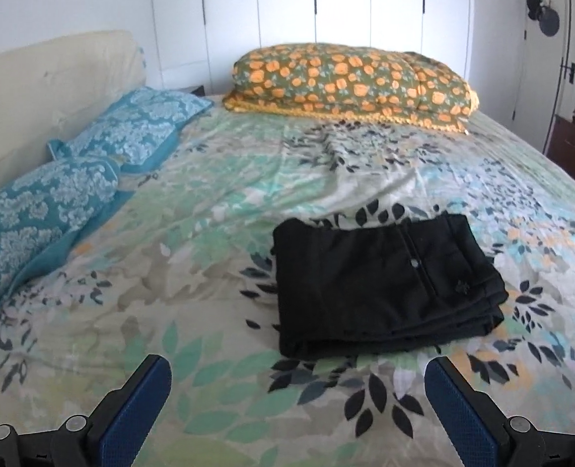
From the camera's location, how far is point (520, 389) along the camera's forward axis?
9.92 inches

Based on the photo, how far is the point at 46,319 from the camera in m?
0.386

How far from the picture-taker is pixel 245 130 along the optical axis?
105.5cm

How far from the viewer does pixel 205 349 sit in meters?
0.348

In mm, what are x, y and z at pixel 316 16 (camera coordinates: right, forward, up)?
(189, 1784, 1562)

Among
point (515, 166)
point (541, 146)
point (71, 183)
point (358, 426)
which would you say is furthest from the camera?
point (541, 146)

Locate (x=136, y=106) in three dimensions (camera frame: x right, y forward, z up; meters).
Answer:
(-0.607, 1.063, 0.528)

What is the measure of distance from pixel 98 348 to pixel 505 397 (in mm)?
530

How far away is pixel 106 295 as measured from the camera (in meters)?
0.436

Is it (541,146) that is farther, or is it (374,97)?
(541,146)

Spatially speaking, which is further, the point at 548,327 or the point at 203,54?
the point at 203,54

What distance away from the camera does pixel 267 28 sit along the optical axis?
6.078 ft

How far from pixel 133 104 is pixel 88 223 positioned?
75.8cm

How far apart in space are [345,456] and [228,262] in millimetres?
342

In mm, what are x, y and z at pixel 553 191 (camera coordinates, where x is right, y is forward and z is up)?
(781, 650, 157)

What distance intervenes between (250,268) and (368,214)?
0.838ft

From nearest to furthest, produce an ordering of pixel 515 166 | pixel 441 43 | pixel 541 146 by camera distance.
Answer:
pixel 515 166
pixel 441 43
pixel 541 146

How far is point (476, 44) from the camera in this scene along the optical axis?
2.065 metres

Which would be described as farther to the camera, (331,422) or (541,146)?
(541,146)

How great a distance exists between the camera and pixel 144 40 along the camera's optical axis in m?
1.853

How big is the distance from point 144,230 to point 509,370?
2.160ft

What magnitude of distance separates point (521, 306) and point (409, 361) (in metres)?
0.225

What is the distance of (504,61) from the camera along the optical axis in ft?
6.888
